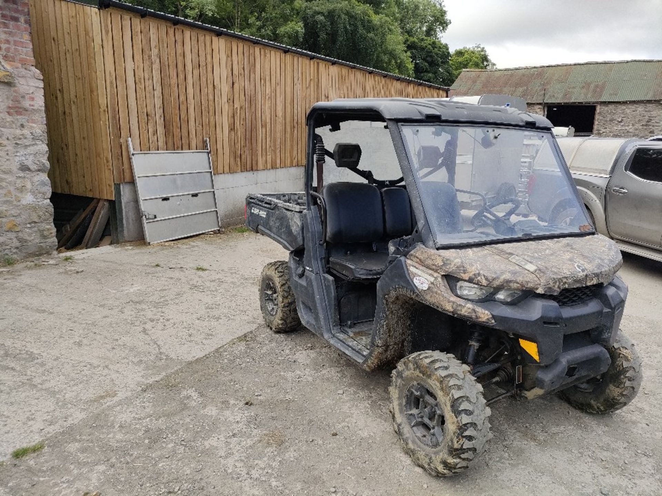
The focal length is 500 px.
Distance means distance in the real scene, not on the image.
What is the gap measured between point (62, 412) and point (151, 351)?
1.09 m

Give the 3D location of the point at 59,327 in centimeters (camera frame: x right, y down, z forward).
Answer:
(-272, 79, 502)

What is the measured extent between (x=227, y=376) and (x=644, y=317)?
4.80 meters

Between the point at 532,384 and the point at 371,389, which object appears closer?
the point at 532,384

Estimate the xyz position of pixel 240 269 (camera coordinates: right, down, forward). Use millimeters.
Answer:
(-1325, 311, 7352)

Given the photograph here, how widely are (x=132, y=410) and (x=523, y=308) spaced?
2.78 metres

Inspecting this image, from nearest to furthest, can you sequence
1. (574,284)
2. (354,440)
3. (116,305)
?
(574,284) < (354,440) < (116,305)

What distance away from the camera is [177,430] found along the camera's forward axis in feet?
11.2

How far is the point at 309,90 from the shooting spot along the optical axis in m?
11.6

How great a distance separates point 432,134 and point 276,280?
2248 mm

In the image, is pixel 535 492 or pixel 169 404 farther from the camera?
pixel 169 404

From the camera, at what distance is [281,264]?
16.5 feet

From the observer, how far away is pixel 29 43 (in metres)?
6.84

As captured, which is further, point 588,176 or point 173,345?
point 588,176

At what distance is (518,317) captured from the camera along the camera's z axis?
8.86ft

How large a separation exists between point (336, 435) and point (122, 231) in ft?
19.9

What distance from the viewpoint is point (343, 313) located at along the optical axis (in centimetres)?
411

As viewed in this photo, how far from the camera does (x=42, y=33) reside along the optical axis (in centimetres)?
808

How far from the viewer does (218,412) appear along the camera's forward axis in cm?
364

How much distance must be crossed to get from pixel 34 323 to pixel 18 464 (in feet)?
7.83

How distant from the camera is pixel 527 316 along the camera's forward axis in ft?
8.86

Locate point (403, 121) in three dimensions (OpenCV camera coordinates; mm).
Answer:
(465, -815, 3230)

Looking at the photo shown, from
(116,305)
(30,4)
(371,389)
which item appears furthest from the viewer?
(30,4)
